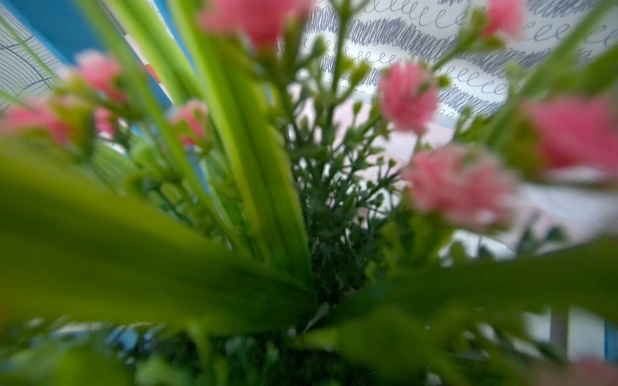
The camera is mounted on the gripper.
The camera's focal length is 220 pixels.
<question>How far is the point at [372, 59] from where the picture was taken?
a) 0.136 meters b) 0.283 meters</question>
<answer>b) 0.283 meters</answer>
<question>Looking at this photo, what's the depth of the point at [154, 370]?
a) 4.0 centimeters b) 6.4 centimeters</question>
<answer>b) 6.4 centimeters</answer>
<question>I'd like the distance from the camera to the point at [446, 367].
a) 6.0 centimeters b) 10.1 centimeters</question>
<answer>a) 6.0 centimeters</answer>
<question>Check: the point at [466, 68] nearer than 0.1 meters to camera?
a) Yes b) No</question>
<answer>b) No</answer>
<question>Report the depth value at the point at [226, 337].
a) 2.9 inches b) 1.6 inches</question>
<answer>a) 2.9 inches</answer>
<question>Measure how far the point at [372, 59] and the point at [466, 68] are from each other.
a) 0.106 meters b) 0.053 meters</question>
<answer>a) 0.106 meters</answer>
